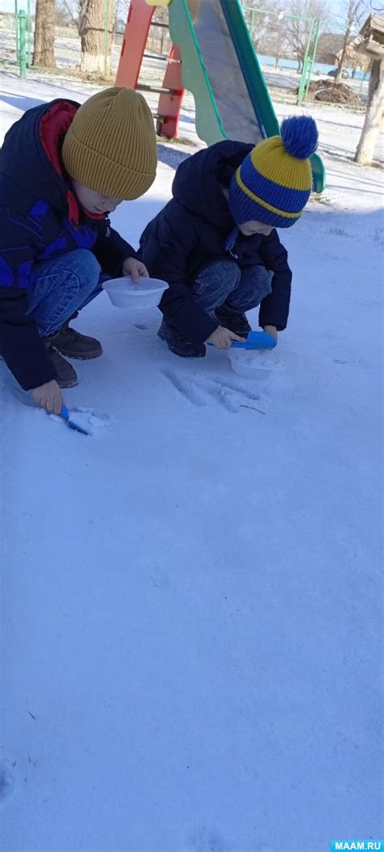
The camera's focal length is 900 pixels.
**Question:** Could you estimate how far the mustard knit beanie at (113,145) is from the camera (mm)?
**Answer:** 1634 mm

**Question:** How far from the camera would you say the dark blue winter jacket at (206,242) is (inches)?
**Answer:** 81.5 in

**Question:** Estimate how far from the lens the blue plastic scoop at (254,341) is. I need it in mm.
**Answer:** 2192 mm

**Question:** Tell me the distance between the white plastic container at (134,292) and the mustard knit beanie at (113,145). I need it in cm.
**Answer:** 34.2 cm

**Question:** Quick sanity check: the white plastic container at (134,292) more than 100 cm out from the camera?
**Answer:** yep

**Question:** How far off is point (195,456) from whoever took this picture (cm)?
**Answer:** 181.7 cm

